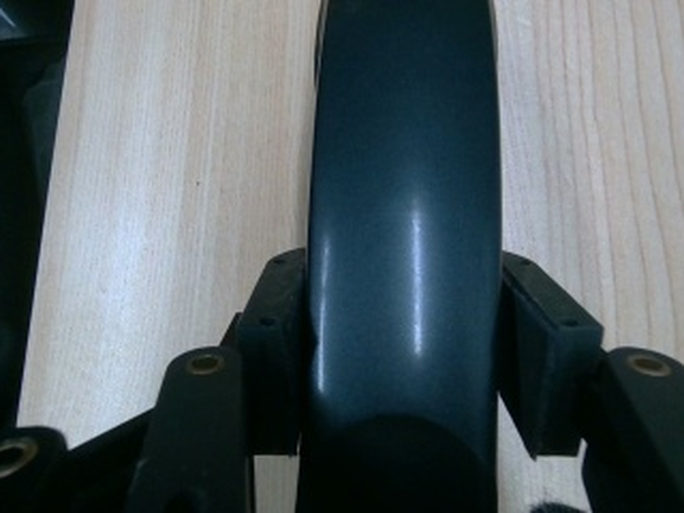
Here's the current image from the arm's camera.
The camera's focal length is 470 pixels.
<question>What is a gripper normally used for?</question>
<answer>It is used for grasping and holding objects.</answer>
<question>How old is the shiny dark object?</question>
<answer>The photo doesn't show how old it is.</answer>
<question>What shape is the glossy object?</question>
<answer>Long with a rounded surface</answer>
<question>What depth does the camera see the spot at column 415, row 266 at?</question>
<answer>The distance between the camera and the spot at column 415, row 266 comes out to 7.6 centimeters.</answer>
